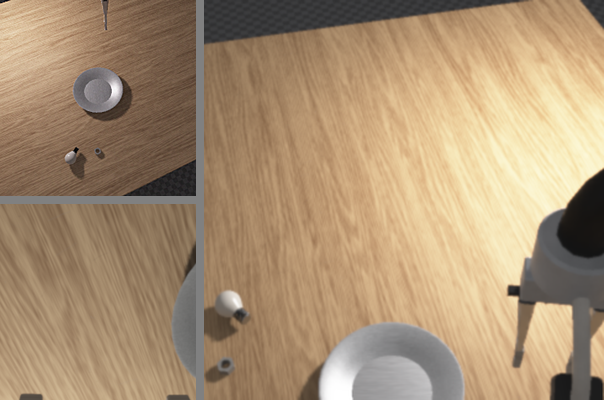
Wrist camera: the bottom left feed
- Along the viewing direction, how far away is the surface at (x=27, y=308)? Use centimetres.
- 28.1 cm
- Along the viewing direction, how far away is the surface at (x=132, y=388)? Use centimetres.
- 32.5 cm
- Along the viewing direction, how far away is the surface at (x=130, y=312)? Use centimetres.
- 28.8 cm
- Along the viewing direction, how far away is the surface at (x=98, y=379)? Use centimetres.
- 31.8 cm
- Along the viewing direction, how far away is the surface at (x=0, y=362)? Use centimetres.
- 30.5 cm
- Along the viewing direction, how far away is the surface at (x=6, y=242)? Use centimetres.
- 25.5 cm
